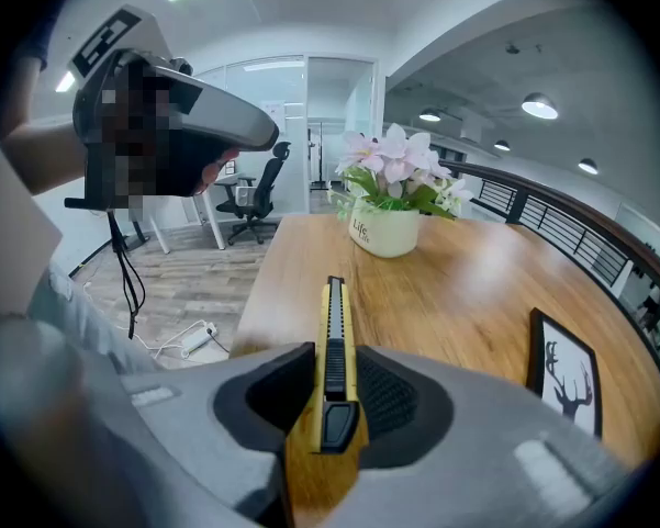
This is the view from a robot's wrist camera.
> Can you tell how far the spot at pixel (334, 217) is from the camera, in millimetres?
405 mm
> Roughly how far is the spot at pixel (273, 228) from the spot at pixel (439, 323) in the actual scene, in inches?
91.0 in
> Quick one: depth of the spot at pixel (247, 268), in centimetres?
148.2 cm
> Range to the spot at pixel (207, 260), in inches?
61.7 in
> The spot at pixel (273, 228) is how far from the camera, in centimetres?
221.3 cm
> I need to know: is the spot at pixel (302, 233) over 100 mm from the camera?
yes
